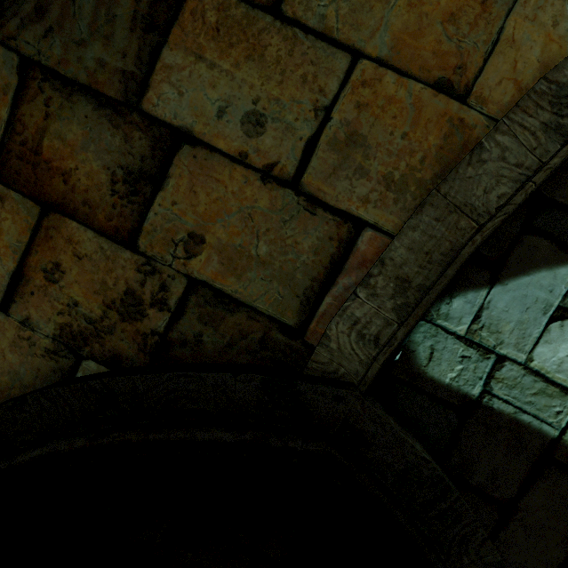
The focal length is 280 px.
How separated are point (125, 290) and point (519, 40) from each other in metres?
2.29

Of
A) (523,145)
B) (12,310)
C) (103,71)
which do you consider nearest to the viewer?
(523,145)

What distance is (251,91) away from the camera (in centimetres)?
142

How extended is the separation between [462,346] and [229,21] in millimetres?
2043

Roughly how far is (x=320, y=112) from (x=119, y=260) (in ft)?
4.25

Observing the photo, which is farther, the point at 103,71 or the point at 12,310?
the point at 12,310

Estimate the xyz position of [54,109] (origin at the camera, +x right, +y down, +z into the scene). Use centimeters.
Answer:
(-120, -91, 148)

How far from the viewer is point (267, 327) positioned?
152 centimetres

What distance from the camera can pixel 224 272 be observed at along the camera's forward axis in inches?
59.3

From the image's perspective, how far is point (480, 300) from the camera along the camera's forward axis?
4.94 feet

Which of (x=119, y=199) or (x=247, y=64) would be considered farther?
(x=119, y=199)

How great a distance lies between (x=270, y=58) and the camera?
1398 mm

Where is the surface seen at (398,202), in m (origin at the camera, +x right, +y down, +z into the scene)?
(0.57, -0.41, 1.42)

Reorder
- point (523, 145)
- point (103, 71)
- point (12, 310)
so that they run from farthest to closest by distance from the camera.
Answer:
point (12, 310), point (103, 71), point (523, 145)

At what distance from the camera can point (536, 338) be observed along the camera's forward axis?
1511 mm

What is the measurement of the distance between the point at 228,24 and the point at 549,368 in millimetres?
2426

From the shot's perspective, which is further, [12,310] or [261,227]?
[12,310]

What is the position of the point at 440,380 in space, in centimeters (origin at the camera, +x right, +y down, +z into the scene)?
(86, 52, 156)

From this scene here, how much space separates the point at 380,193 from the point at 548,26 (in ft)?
3.44

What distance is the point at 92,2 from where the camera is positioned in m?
1.42

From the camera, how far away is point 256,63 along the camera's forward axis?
140cm

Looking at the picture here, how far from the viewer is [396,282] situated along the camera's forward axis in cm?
144

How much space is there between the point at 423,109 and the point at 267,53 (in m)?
0.81
